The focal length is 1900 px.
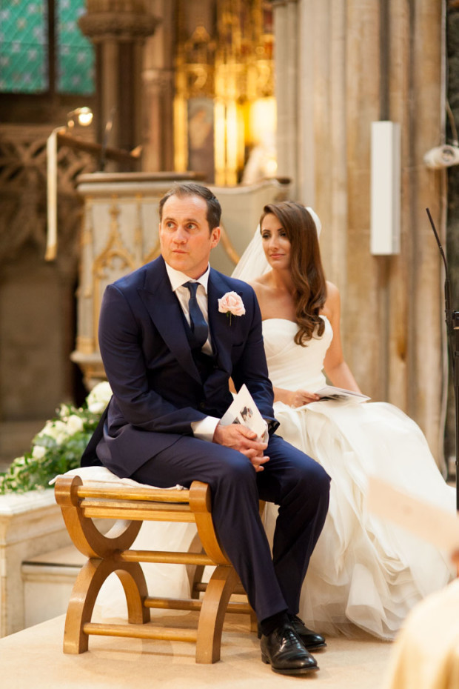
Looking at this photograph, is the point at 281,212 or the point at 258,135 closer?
the point at 281,212

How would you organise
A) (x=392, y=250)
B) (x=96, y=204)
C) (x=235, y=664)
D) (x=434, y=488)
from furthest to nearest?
(x=96, y=204), (x=392, y=250), (x=434, y=488), (x=235, y=664)

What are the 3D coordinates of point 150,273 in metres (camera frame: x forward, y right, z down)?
(6.71, -0.28, -0.25)

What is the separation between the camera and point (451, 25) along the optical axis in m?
12.1

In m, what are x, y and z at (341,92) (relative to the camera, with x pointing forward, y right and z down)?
(12.58, 0.74, -1.66)

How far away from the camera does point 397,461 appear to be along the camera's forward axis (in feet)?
24.8

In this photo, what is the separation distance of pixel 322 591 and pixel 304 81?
791cm

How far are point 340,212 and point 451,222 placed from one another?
820 millimetres

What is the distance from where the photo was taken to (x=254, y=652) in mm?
6375

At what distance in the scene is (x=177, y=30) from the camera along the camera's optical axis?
83.6ft

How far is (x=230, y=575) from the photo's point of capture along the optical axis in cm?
623

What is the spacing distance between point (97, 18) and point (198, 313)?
17.6 m

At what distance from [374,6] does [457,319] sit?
212 inches

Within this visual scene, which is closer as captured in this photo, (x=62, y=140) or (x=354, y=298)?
(x=354, y=298)

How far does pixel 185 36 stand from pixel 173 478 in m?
19.6

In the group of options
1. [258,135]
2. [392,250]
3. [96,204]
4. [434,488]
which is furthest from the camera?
[258,135]

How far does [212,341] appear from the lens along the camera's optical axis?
6750 millimetres

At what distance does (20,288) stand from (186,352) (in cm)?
2102

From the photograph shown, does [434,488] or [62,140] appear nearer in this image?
[434,488]

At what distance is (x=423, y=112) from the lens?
1221cm

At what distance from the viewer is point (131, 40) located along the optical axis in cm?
2402

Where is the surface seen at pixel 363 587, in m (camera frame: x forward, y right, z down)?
(6.79, 0.48, 0.87)

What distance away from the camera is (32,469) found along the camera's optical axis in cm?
1003
